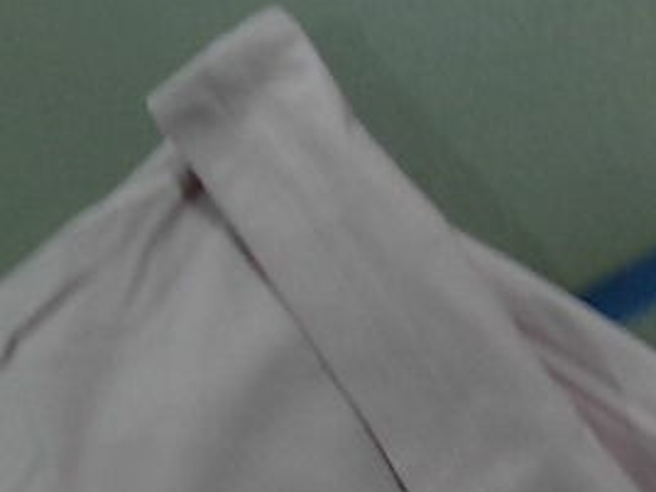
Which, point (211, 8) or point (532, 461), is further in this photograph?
point (211, 8)

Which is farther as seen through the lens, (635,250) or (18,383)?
(18,383)

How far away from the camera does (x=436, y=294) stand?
0.763ft

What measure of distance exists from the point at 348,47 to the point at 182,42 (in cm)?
3.9

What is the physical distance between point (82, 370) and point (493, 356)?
9.1 centimetres

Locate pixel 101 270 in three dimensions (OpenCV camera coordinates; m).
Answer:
(-0.051, 0.006, 0.254)

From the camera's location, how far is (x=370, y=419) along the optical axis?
23.1 centimetres

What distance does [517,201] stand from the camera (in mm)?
238

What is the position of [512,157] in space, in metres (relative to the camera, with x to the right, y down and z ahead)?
(0.038, -0.018, 0.237)

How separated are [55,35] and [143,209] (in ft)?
0.159

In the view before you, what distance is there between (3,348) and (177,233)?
0.049 m

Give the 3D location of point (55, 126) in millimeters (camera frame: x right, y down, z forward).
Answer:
(-63, -28, 262)

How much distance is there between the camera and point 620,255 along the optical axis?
9.15 inches

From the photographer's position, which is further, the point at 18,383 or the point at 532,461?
the point at 18,383

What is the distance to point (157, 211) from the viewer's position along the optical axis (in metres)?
0.252

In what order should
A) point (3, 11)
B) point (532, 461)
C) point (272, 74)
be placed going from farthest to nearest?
1. point (3, 11)
2. point (272, 74)
3. point (532, 461)

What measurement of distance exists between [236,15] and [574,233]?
0.290ft

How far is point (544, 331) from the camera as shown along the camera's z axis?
22.7cm

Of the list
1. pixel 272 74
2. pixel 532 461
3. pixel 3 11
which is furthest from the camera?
pixel 3 11

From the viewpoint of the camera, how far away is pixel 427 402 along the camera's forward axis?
22.9 cm

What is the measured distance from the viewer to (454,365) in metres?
0.229

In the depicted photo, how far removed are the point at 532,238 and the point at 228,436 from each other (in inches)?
2.98

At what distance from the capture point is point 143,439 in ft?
0.791
